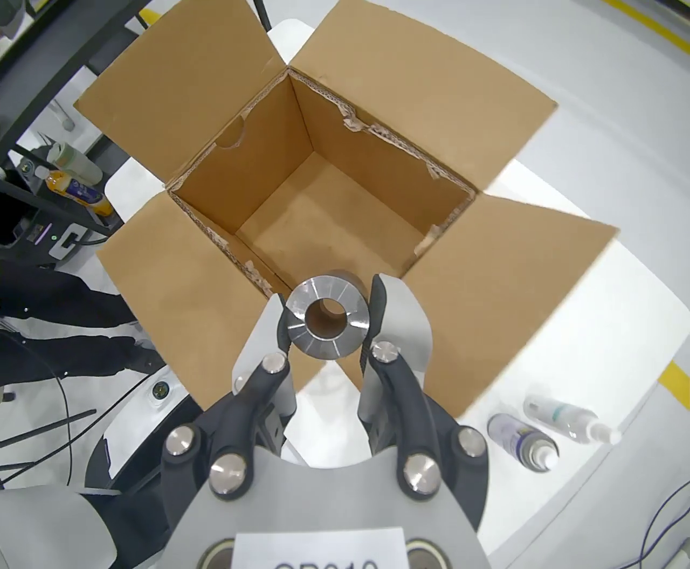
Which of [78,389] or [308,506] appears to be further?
[78,389]

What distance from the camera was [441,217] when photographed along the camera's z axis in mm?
349

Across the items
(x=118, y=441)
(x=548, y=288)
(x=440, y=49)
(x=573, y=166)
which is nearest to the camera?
(x=548, y=288)

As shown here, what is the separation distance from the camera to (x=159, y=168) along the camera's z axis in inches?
12.69

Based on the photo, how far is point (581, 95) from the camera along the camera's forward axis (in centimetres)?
108.8

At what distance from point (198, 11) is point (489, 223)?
0.385m

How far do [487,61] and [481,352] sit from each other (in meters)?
0.320

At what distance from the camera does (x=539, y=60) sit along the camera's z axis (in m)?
1.163

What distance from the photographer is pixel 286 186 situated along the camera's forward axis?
0.486 metres

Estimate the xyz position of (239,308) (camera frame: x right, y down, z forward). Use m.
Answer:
(-0.104, 0.026, 0.281)

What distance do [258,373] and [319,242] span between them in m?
0.381

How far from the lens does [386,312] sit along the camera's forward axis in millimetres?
100

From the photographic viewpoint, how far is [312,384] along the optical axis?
41.7cm

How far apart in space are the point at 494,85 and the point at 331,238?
298mm

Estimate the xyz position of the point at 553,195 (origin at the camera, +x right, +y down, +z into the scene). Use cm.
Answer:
(36.5, -15.2, 41.5)

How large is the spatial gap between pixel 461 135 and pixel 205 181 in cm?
34.0

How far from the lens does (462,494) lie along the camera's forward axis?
6.1 centimetres

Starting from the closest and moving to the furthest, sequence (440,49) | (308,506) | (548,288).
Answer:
(308,506)
(548,288)
(440,49)

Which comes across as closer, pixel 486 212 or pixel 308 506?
pixel 308 506

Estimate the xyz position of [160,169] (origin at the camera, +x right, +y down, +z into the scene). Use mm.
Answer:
(-225, -148, 324)

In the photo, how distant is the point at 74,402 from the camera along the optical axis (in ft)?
3.460

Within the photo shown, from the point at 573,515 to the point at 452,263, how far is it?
112.8 centimetres
